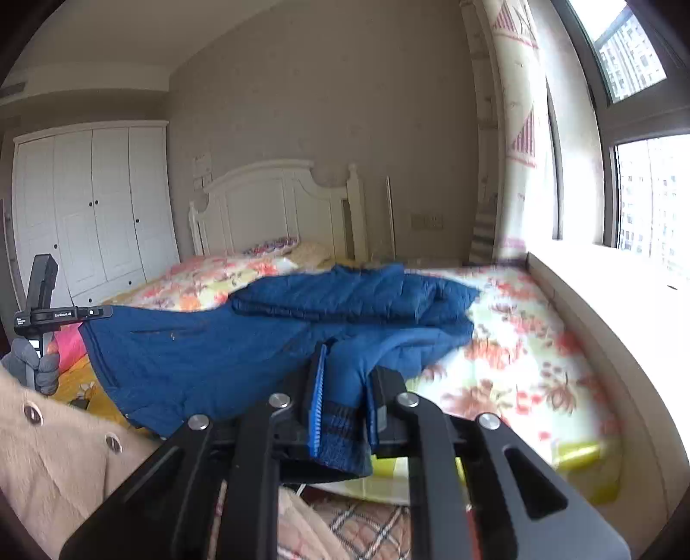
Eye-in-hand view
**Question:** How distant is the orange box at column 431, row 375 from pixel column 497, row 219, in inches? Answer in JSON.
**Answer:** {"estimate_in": null}

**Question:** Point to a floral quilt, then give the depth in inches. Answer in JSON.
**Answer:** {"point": [517, 344], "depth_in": 13.2}

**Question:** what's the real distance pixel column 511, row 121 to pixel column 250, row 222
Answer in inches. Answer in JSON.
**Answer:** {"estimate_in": 65.5}

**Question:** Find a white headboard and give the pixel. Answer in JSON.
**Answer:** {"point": [276, 202]}

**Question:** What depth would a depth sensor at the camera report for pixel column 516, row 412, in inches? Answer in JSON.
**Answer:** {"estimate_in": 8.7}

